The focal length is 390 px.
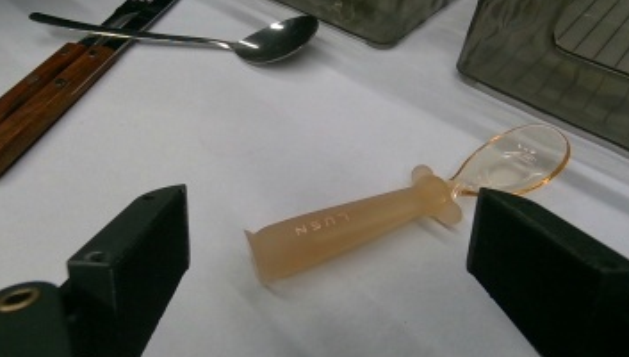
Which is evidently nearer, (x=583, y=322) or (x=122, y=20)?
(x=583, y=322)

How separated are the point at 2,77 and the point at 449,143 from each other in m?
0.25

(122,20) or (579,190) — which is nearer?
(579,190)

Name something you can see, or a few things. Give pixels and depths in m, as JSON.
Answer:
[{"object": "amber plastic spoon", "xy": [376, 220], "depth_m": 0.140}, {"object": "white table", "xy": [180, 125], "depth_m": 0.185}]

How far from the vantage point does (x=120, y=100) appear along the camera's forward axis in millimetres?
198

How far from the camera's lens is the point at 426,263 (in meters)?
0.14

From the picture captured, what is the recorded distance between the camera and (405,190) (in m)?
0.15

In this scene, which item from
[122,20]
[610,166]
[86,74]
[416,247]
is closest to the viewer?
[416,247]

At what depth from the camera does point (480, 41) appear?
18.5 cm

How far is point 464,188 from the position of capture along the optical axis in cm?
15.3

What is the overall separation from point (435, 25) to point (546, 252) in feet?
0.63

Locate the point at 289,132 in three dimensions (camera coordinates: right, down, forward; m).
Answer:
(-0.012, -0.021, 0.181)

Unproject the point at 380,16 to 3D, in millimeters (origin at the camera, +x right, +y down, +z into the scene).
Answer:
(35, -86, 209)

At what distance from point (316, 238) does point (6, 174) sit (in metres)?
0.15

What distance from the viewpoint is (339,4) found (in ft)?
0.72

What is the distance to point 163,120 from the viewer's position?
0.615 ft

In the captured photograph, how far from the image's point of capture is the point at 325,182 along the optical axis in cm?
16.2
